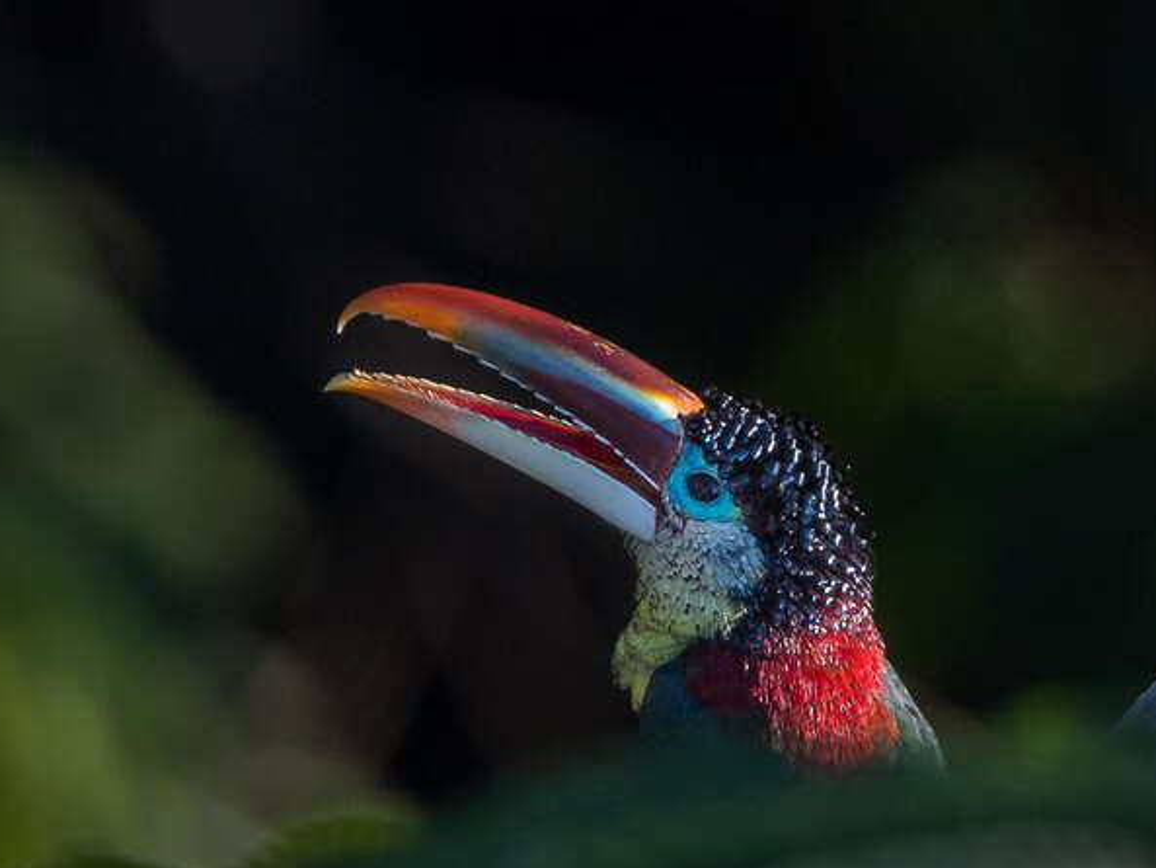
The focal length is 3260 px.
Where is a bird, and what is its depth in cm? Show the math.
Location: (687, 527)
Edges: (410, 281), (938, 761)
Apparent size = sqrt((938 - 410)^2 + (761 - 281)^2) = 714 px
Actual size ≈ 19.5 cm
Distance from the camera = focal length * actual size / apparent size = 3260 * 19.5 / 714 = 89.0 cm
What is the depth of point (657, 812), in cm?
43.9
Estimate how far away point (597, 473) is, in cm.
91.1
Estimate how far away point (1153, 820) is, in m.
0.443
